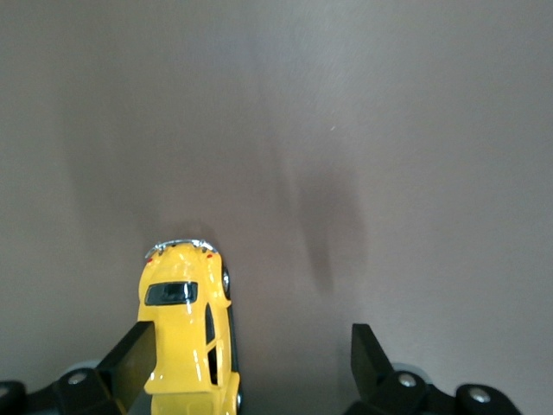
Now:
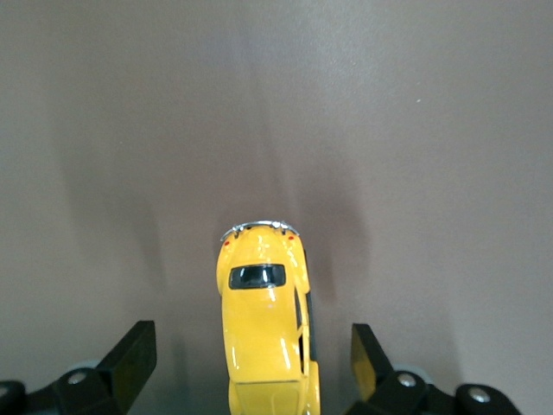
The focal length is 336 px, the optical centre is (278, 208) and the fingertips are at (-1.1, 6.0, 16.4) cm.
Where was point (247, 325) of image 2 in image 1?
[159, 342]
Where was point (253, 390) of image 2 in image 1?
[170, 400]
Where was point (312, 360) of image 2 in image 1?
[233, 371]
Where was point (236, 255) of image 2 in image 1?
[155, 272]
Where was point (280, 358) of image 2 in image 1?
[192, 370]
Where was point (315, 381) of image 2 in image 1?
[233, 391]
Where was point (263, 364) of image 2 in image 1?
[177, 376]
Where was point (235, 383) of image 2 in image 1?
[152, 394]
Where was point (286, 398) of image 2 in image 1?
[201, 408]
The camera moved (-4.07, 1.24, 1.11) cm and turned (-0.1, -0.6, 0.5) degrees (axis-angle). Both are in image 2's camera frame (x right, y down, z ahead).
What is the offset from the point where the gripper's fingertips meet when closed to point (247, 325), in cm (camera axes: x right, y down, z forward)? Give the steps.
Match in image 1: (159, 342)
Lens distortion: small
Without the rotation = (159, 342) rotated by (0.1, 0.6, -0.5) degrees = (164, 342)
Disparity in x = 164 − 247 = -83 px
Pixels from centre = 164 − 278 = -114 px
Depth = (focal length × move right − pixels from centre × move ahead) / disparity = (336 × (-4.07) − (-114) × 1.11) / (-83) = (-1367.52 − (-126.54)) / (-83) = -1240.98 / (-83) = 15.0 cm
Right of the camera = (x − centre x) × depth / focal length = (247 − 278) × 15.0 / 336 = -1.4 cm
Down from the camera = (y − centre y) × depth / focal length = (325 − 208) × 15.0 / 336 = 5.2 cm
Offset = (right, down, depth) − fingertips = (-1.4, 5.2, 15.0) − (-1.1, 6.0, 16.4) = (-0.3, -0.8, -1.4) cm
Is that point where the fingertips would close? yes
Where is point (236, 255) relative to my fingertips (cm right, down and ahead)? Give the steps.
Match in image 1: (155, 272)
Lens distortion: small
Without the rotation = (155, 272) rotated by (0.1, 0.6, -0.5) degrees = (160, 272)
Disparity in x = 160 − 236 = -76 px
Pixels from centre = 160 − 278 = -118 px
Depth = (focal length × move right − pixels from centre × move ahead) / disparity = (336 × (-4.07) − (-118) × 1.11) / (-76) = (-1367.52 − (-130.98)) / (-76) = -1236.54 / (-76) = 16.3 cm
Right of the camera = (x − centre x) × depth / focal length = (236 − 278) × 16.3 / 336 = -2.0 cm
Down from the camera = (y − centre y) × depth / focal length = (255 − 208) × 16.3 / 336 = 2.3 cm
Offset = (right, down, depth) − fingertips = (-2.0, 2.3, 16.3) − (-1.1, 6.0, 16.4) = (-0.9, -3.7, -0.1) cm
Is that point where the fingertips would close? no
